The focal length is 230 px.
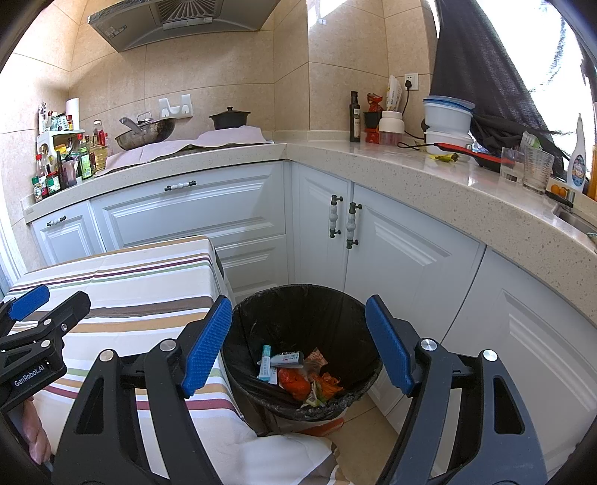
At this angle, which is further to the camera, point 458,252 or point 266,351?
point 266,351

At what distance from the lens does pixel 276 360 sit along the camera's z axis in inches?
16.72

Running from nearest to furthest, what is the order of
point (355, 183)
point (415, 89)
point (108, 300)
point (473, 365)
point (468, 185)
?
point (473, 365), point (468, 185), point (108, 300), point (355, 183), point (415, 89)

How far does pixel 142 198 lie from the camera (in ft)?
2.220

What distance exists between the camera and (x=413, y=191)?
1.063 feet

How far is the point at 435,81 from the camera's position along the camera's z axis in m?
0.660

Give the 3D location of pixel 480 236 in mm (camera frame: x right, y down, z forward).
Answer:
(227, -5, 224)

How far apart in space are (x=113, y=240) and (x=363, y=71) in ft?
4.275

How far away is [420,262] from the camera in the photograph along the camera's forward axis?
1.225 ft

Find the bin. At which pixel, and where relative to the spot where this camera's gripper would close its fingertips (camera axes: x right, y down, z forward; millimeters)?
(246, 320), offset (-104, 117, 287)

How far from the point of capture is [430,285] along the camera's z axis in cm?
35.8

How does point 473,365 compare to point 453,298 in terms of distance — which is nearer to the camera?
point 473,365

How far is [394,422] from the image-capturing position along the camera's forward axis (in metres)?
0.486

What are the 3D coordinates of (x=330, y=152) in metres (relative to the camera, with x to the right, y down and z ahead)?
(0.075, -0.216, 0.535)

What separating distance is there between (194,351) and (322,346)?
1.441 ft

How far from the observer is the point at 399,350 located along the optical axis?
7.4 centimetres

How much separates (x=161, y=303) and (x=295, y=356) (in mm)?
268

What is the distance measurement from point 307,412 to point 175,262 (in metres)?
0.366
